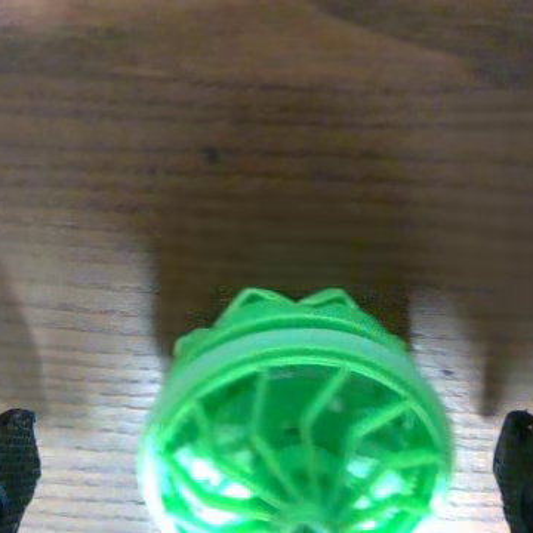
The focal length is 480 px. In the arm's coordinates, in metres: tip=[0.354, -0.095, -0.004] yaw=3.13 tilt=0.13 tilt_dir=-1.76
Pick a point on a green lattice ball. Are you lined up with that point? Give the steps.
Green lattice ball: at (292, 422)
Spot straight below the gripper: (255, 437)
Gap right in the image ≈ 0.006 m
Gap up in the image ≈ 0.018 m
Image right, in the arm's axes = (cos(yaw), sin(yaw)) = (cos(3.13), sin(3.13)) = (-1.000, 0.012)
Image up, in the arm's axes = (-sin(yaw), cos(yaw)) = (-0.012, -1.000)
Move = gap right × image right + gap up × image up = 0.006 × (-1.000, 0.012) + 0.018 × (-0.012, -1.000) = (-0.006, -0.018) m
Target = tip + move = (0.354, -0.095) + (-0.006, -0.018) = (0.348, -0.113) m
Length of the move = √((-0.006)² + (-0.018)²) = 0.019 m
Lined up (within 0.02 m)? 0.019 < 0.02, so yes
